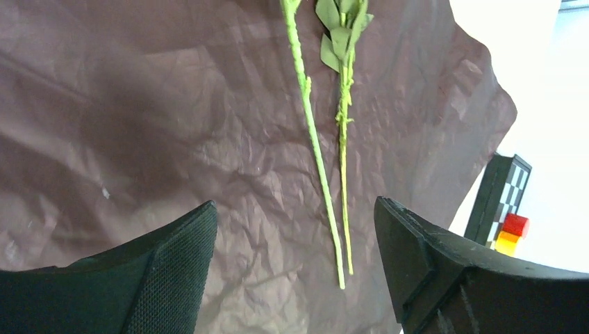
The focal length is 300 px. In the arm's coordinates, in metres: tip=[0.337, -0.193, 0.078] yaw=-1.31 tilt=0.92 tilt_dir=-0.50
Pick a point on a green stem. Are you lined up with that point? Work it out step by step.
Green stem: at (297, 56)
Spot straight below the gripper: (238, 180)
Error right in the picture ≈ 0.035 m
Error up in the picture ≈ 0.076 m
Picture right, in the arm's axes = (cos(yaw), sin(yaw)) = (cos(-1.31), sin(-1.31)) = (0.258, -0.966)
Picture up, in the arm's axes = (-sin(yaw), cos(yaw)) = (0.966, 0.258)
Move = error right × picture right + error up × picture up = 0.035 × (0.258, -0.966) + 0.076 × (0.966, 0.258) = (0.082, -0.014) m
Goal = tip + move = (0.337, -0.193) + (0.082, -0.014) = (0.419, -0.207) m
Length of the move = √(0.082² + (-0.014)²) = 0.083 m
Lined up (within 0.02 m)? 0.083 ≥ 0.02, so no
